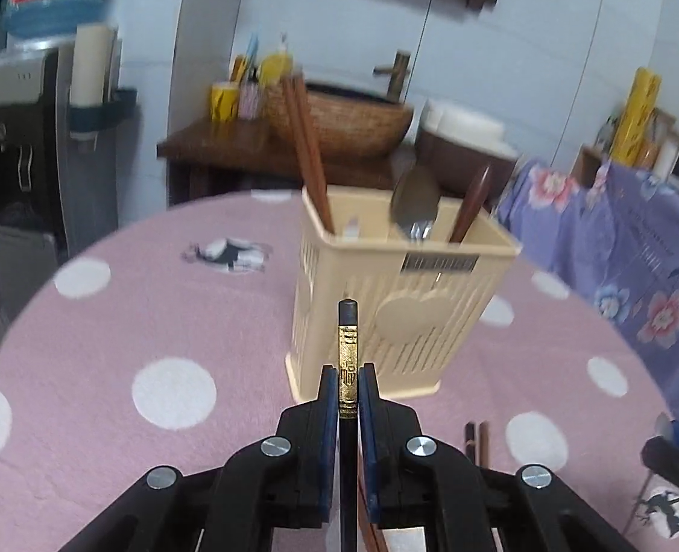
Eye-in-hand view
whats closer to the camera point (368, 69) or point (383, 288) point (383, 288)
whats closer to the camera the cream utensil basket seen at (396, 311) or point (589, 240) the cream utensil basket seen at (396, 311)
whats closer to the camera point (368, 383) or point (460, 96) point (368, 383)
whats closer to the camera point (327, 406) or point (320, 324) point (327, 406)
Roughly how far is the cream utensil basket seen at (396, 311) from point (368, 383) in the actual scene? 12.5 centimetres
